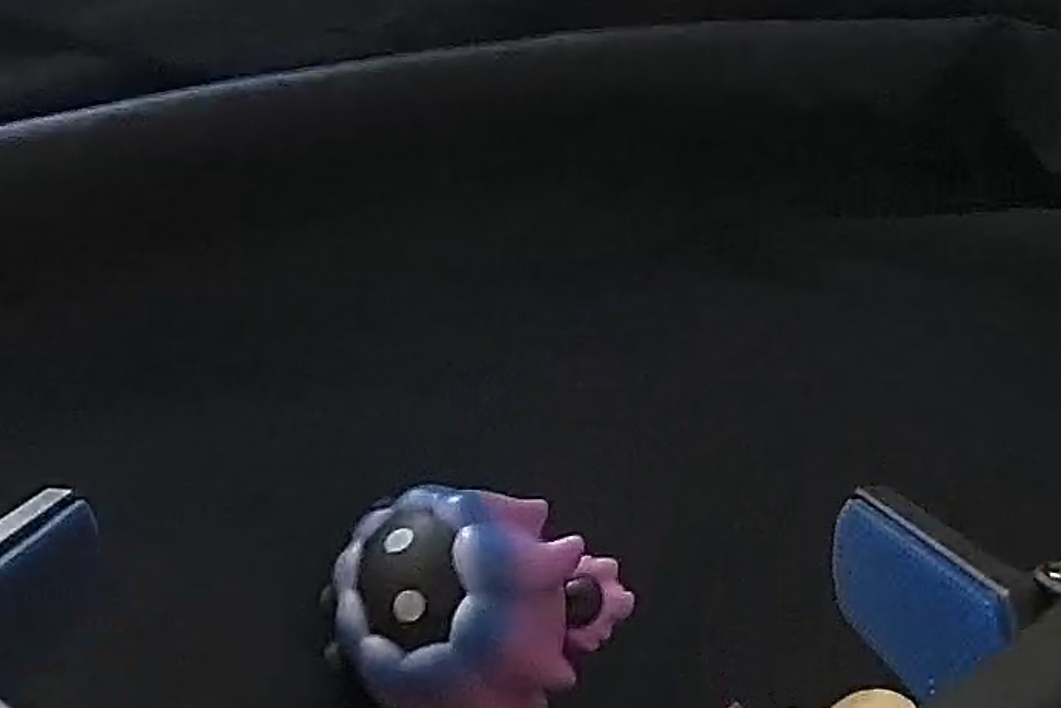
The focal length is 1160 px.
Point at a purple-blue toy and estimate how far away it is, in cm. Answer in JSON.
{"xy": [459, 612], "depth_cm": 21.2}
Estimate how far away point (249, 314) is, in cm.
29.8
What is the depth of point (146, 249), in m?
0.290
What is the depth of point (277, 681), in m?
0.237
